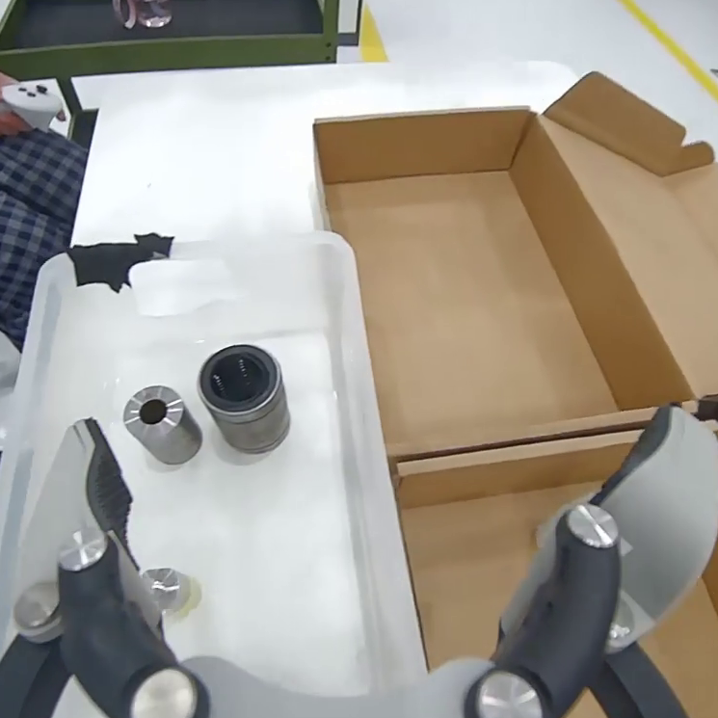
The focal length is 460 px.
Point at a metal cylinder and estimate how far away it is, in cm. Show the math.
Location: (160, 424)
Edge pixels: (134, 394), (195, 454)
Apparent span = sqrt((195 - 134)^2 + (454 - 394)^2) = 86 px
True span ≈ 5.9 cm
Distance = focal length * true span / apparent span = 460 * 5.9 / 86 = 31.6 cm
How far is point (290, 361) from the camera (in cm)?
37.2
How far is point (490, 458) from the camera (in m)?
0.267
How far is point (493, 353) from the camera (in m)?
0.377
